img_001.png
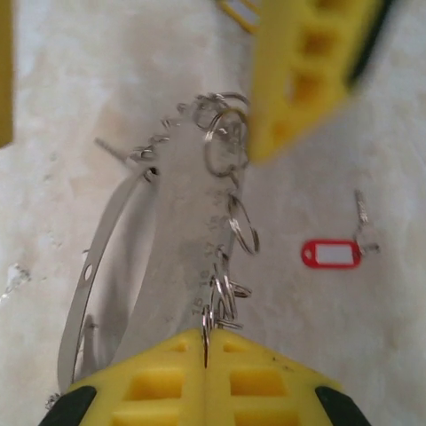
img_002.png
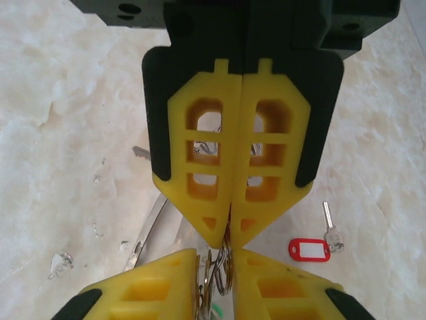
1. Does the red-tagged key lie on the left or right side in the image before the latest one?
Right
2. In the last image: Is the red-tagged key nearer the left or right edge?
Right
